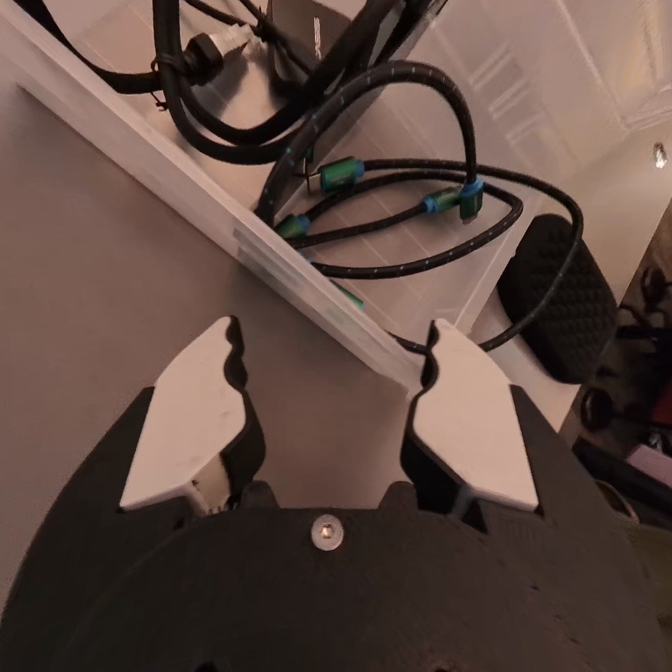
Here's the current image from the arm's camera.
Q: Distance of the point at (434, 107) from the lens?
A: 230 millimetres.
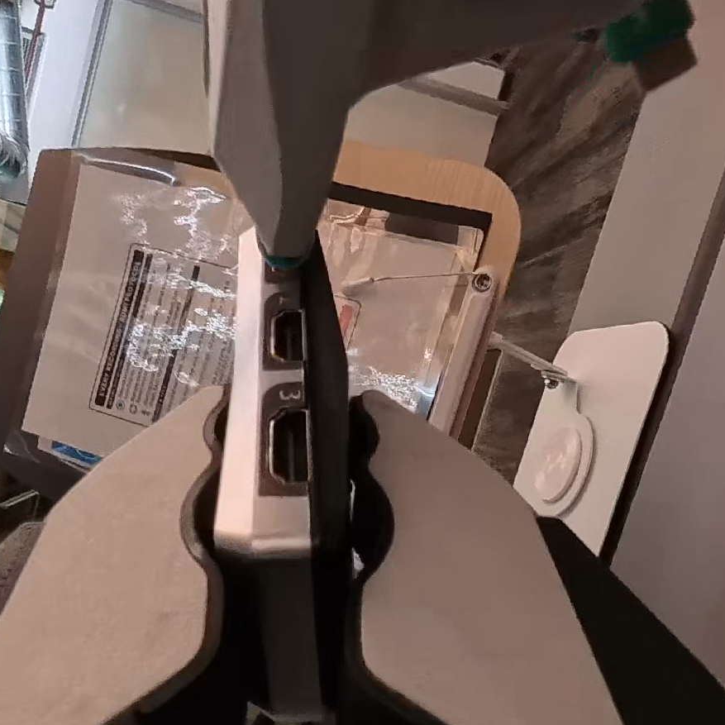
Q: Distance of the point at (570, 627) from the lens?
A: 77 millimetres.
